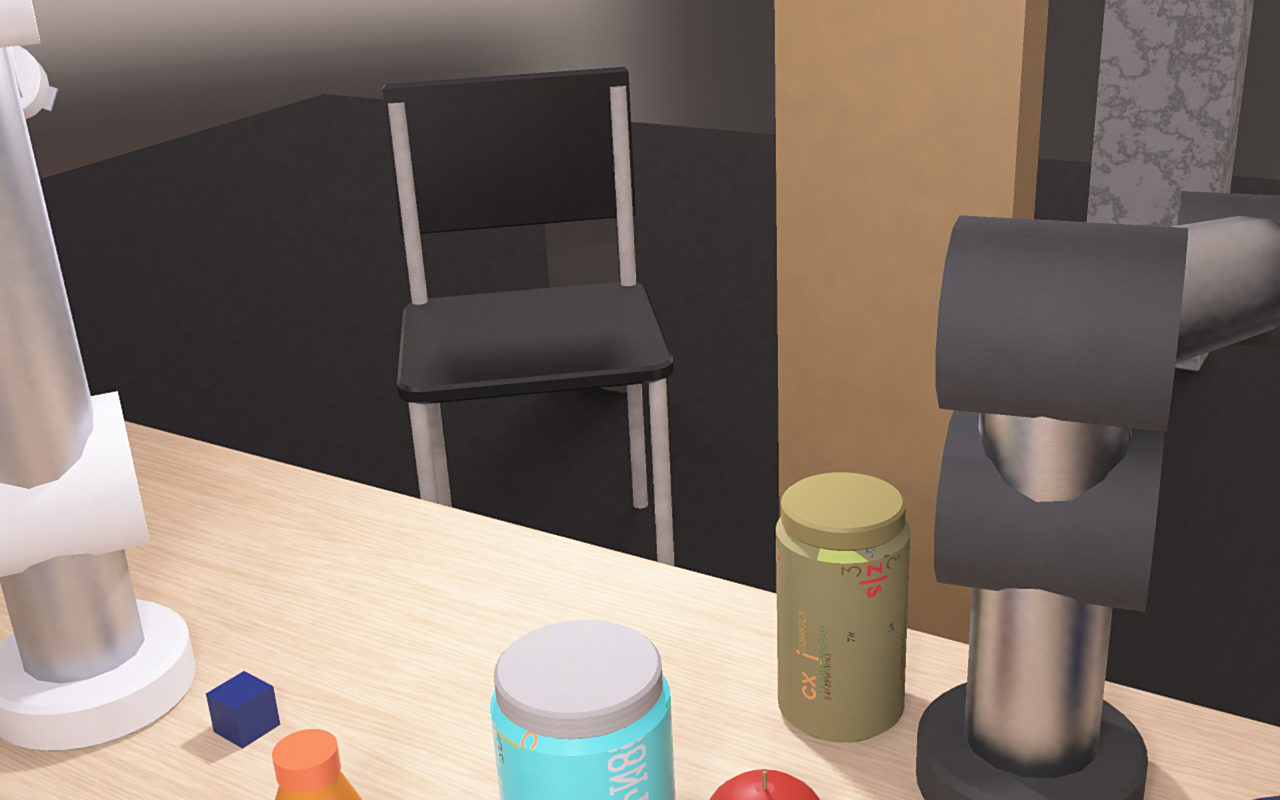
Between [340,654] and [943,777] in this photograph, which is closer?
[943,777]

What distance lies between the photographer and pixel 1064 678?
2.412 ft

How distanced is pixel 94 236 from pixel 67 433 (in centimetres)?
412.7

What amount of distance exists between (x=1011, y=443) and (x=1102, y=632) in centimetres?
12.9

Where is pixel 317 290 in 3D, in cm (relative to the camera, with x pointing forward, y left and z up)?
(403.7, 92.4, 31.4)

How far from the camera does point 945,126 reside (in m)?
1.696

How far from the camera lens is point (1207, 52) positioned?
9.686 ft

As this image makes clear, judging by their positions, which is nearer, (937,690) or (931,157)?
(937,690)

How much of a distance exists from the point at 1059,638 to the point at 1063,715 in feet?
0.160

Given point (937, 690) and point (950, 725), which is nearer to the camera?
point (950, 725)

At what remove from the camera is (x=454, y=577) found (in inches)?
41.40

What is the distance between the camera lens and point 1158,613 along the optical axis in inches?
91.99

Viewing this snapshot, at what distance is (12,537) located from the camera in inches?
32.67

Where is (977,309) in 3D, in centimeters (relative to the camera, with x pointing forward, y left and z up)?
(64.0, -15.3, 4.1)

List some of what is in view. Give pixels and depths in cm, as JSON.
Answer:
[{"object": "jar", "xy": [582, 715], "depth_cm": 64.1}]

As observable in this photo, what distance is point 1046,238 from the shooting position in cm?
64.7

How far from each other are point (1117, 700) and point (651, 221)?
3.701 metres

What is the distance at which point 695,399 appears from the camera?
3215 millimetres
